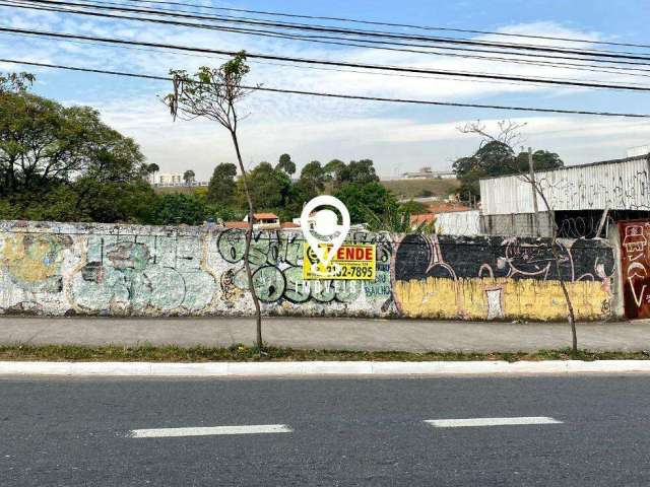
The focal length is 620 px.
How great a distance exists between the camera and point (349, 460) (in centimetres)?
458

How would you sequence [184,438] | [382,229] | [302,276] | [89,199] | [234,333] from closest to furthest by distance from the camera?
1. [184,438]
2. [234,333]
3. [302,276]
4. [382,229]
5. [89,199]

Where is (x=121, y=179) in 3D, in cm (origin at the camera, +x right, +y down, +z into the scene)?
(-867, -275, 2658)

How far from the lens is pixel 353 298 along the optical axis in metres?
11.8

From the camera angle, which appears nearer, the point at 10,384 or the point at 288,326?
the point at 10,384

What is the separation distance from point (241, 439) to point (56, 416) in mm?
1808

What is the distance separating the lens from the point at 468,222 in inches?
1013

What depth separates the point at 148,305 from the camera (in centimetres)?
1102

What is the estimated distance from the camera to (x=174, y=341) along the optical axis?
9.05m

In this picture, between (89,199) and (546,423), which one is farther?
(89,199)

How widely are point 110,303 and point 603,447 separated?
27.5ft

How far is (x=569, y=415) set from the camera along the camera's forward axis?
6.07 meters

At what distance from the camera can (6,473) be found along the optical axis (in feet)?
13.6

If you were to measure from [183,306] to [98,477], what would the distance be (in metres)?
7.11

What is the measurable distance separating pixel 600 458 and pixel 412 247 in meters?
7.41

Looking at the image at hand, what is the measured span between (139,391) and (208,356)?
1.53 m

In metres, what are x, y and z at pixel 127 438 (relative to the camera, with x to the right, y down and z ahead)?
(-1.57, 1.55, 4.95)

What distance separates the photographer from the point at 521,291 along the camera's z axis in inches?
491

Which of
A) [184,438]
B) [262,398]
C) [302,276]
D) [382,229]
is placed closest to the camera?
[184,438]

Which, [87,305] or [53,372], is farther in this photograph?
[87,305]

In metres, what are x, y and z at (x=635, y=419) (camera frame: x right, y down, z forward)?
(2.98, 1.69, 6.00)

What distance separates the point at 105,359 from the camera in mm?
7750

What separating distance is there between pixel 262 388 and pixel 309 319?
4.54 m
